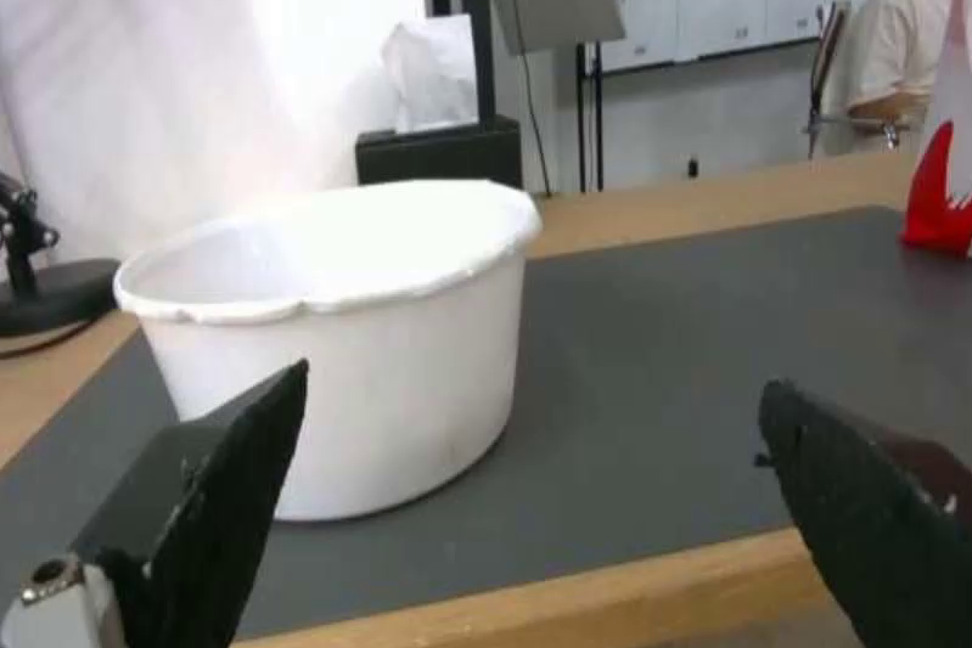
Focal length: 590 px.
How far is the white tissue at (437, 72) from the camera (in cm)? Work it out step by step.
Actual size ≈ 10.1 cm
Endpoints: (391, 78), (473, 68)
Size in pixels = √((473 − 391)² + (78 − 68)²) = 83 px
Distance from the camera = focal length × actual size ÷ size in pixels = 590 × 10.1 ÷ 83 = 71.8 cm
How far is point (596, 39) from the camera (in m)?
1.856
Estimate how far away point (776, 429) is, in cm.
11.3
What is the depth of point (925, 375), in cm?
36.8
